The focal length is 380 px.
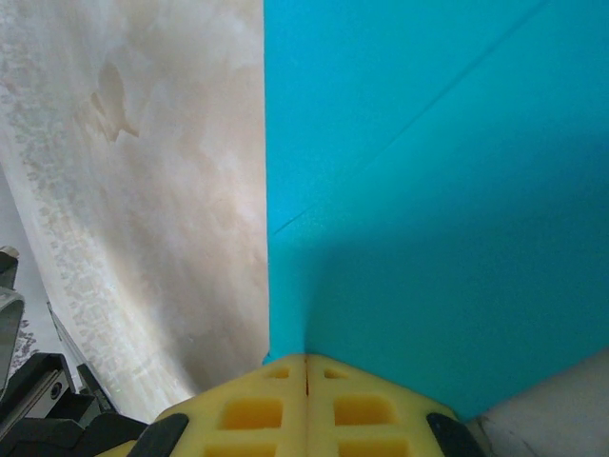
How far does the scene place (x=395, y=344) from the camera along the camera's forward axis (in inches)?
2.77

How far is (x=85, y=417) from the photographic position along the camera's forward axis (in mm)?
144

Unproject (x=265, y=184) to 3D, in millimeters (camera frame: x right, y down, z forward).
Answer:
(-9, -11, 85)

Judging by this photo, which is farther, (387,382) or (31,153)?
(31,153)

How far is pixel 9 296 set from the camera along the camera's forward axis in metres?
0.079

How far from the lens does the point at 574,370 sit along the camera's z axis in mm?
49

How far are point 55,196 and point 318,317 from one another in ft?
0.931

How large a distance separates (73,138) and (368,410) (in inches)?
7.96

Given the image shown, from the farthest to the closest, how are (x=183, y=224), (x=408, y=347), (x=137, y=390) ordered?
(x=137, y=390)
(x=183, y=224)
(x=408, y=347)

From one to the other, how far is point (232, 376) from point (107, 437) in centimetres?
4.2

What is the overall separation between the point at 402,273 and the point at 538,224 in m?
0.023

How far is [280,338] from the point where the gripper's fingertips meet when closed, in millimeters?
11

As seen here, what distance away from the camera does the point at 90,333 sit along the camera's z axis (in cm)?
36.6

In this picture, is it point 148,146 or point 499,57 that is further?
point 148,146

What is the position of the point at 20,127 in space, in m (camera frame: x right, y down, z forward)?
(-0.237, -0.088, 0.309)

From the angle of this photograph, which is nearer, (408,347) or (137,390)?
(408,347)

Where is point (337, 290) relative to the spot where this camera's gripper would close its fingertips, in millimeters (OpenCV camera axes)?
(6, -23, -17)

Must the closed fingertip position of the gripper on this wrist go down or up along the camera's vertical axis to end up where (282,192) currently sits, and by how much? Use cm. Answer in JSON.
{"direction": "up", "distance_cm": 4.4}

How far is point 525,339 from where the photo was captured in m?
0.053

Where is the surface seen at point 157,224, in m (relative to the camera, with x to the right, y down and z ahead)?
(-0.056, -0.003, 0.143)

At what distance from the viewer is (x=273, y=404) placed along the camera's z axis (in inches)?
2.76

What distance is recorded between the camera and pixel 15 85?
269 mm

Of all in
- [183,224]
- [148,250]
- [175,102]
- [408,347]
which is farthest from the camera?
[148,250]

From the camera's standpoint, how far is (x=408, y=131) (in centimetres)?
5.6

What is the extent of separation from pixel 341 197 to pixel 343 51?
24mm

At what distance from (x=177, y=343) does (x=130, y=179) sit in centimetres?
7.5

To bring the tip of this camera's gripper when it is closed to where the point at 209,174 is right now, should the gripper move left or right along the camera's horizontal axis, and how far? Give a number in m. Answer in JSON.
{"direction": "left", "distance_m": 0.027}
